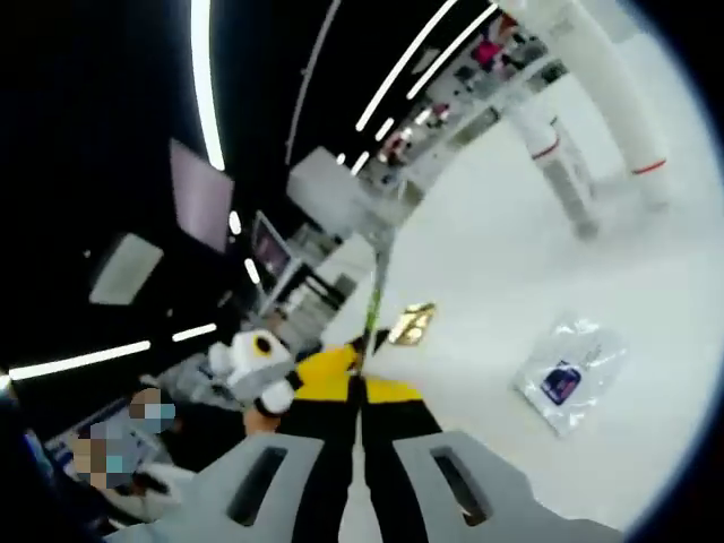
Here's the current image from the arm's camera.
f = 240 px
Pick the nearer of point column 256, row 334 and point column 177, row 382.
Going with point column 256, row 334.
Point column 431, row 258 vs point column 483, row 410: is the first one farther from the camera? (yes/no)
Yes.
What distance is point column 520, row 162 from the camera at? Roughly is fine.
0.34 meters or so.
How far back from the lens is point column 415, row 256? Roughly is fine.
0.48 meters or so.
does the camera sit more than 1 meter from point column 365, row 291
(yes/no)
No.
Work out how far point column 431, row 258 is from point column 256, row 334. Roughly is fine.
Best guess: 0.30 meters.
